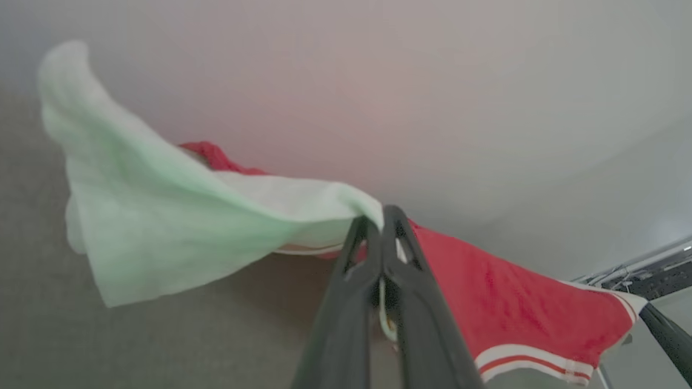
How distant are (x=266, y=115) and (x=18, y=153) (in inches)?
7.64

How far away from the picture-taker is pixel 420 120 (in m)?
0.402

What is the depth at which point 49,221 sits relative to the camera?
0.655 feet

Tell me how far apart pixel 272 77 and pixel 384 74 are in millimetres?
104

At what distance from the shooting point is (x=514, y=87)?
38.2 centimetres

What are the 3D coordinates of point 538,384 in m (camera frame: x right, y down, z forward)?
(0.274, 0.274, 0.518)

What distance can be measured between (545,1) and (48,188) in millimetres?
395

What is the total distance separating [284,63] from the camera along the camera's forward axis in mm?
320

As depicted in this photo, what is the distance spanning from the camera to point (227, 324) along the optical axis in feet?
0.765

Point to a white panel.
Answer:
[153, 217]

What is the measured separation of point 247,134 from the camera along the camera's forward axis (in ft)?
1.251

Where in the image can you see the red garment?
(516, 304)

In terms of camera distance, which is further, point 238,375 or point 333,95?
point 333,95

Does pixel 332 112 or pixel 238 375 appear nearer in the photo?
pixel 238 375

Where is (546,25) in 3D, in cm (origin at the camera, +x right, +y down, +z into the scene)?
(19.3, -16.3, 32.2)

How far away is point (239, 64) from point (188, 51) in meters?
0.040

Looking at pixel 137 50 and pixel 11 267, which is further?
pixel 137 50

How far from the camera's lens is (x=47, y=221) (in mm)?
199

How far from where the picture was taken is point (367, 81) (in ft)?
1.142
